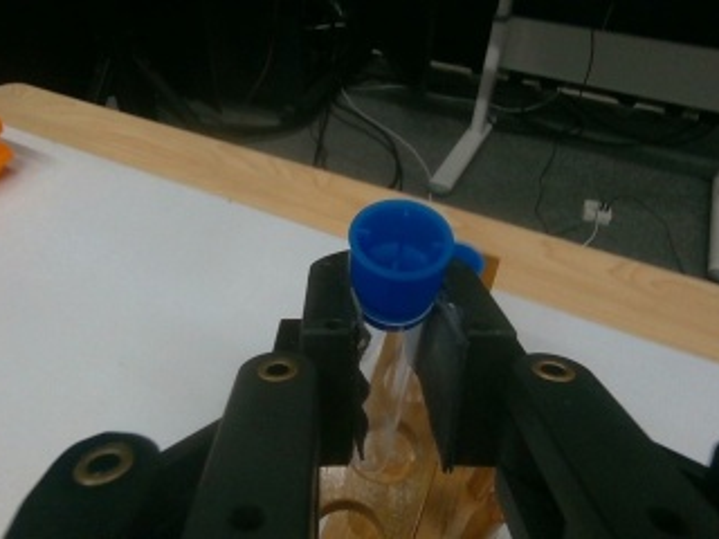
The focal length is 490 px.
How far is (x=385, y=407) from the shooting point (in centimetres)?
10.7

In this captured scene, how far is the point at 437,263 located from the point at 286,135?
169.3 cm

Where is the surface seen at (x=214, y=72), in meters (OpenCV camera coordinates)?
(-0.446, -0.605, 1.479)

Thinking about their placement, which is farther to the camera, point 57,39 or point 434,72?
point 434,72

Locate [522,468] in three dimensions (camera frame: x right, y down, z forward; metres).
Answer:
(0.024, 0.029, 0.072)

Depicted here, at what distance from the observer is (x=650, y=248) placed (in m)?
1.335

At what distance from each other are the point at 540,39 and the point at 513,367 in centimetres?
161.0

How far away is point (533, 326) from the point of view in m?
0.306

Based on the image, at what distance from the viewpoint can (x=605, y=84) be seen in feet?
4.805

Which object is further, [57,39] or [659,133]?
[659,133]

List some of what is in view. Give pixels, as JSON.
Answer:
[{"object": "clear blue-capped tube", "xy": [401, 263]}]

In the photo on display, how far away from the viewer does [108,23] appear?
1357mm

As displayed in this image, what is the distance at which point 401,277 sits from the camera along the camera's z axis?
0.079m

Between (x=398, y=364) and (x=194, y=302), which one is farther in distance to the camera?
(x=194, y=302)

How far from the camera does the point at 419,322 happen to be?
0.296 feet

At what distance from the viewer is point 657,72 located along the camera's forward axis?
1.388 meters

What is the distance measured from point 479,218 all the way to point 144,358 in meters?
0.277

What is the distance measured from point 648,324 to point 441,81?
1.855m
